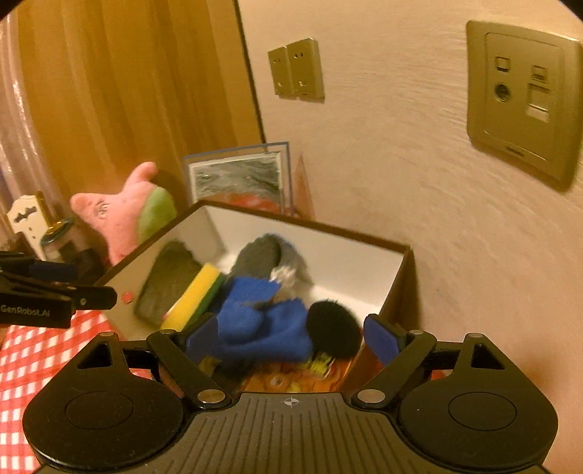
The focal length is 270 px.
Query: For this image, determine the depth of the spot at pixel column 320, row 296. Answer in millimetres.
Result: About 387 mm.
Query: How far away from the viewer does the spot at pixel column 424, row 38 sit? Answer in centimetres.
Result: About 13.5 cm.
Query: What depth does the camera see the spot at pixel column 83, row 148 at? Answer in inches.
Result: About 17.1 in.
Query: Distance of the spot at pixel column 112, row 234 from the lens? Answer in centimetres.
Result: About 46.0 cm.
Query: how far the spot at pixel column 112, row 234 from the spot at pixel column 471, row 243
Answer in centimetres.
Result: About 57.1 cm.
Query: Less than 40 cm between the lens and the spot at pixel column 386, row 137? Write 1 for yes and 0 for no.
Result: 1
